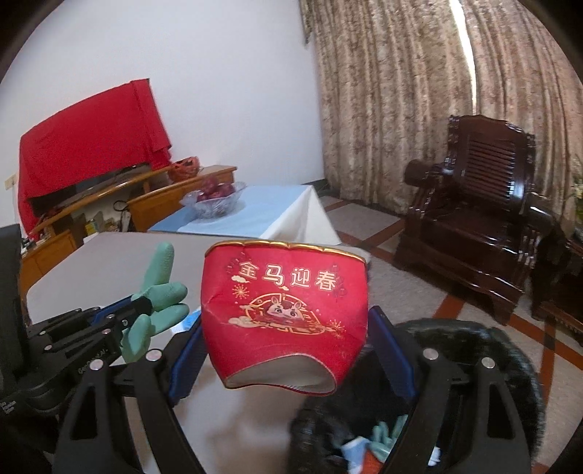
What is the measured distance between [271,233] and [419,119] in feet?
5.57

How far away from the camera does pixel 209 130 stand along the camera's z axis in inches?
66.38

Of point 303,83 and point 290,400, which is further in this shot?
point 303,83

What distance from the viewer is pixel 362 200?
230.1 cm

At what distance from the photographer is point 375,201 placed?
2.19 m

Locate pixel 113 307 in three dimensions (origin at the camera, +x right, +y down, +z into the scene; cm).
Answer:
(-14.5, 4.8, 13.6)

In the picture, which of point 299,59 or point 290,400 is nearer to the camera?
point 290,400

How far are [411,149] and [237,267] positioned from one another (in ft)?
6.68

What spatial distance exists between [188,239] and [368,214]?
175.7 cm

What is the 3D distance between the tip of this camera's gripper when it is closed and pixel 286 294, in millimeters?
27

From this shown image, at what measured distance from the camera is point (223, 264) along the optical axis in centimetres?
11.5

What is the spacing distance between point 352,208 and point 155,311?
87.52 inches

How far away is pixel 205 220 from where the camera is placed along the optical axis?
0.81 metres

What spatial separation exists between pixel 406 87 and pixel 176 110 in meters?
1.96

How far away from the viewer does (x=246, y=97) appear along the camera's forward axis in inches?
69.47

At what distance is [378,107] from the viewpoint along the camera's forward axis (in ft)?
5.55

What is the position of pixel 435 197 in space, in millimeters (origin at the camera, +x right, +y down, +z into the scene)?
(818, -294, 1059)

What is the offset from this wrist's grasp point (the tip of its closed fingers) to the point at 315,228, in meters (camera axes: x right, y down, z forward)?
(0.114, -0.137, 0.961)

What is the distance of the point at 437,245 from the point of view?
3.210 feet

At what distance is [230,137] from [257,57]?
0.95 meters

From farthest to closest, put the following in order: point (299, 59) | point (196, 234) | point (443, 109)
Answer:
point (299, 59)
point (443, 109)
point (196, 234)

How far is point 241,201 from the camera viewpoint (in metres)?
0.96

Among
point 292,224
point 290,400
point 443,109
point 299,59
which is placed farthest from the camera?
point 299,59

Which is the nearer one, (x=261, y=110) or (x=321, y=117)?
(x=261, y=110)

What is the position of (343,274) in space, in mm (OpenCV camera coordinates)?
(28, 14, 118)

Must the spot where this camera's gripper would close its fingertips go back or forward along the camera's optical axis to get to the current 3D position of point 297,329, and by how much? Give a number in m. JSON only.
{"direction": "back", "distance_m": 0.038}

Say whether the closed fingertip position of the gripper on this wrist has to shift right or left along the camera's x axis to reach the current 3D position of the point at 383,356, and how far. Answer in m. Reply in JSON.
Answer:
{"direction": "right", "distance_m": 0.039}
